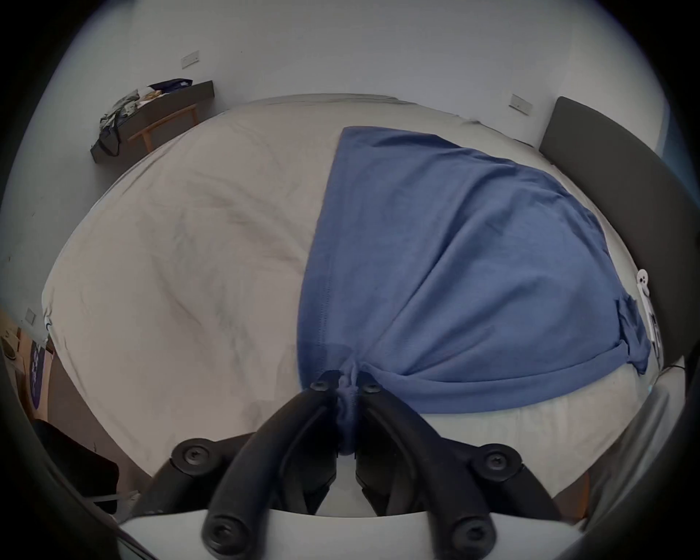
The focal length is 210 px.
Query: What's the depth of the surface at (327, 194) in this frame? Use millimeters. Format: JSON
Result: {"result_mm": 210}
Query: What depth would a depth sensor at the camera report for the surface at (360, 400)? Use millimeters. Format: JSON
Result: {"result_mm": 79}
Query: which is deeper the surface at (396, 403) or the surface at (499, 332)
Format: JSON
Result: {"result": "surface at (499, 332)"}
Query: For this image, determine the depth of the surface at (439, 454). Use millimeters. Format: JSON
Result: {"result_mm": 44}
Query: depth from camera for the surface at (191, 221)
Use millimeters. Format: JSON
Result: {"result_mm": 184}
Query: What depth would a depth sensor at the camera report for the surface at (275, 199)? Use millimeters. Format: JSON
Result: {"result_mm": 204}
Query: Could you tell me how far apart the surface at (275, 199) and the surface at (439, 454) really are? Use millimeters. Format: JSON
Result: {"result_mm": 237}
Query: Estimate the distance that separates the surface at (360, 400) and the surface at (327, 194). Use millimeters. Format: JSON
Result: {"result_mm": 196}
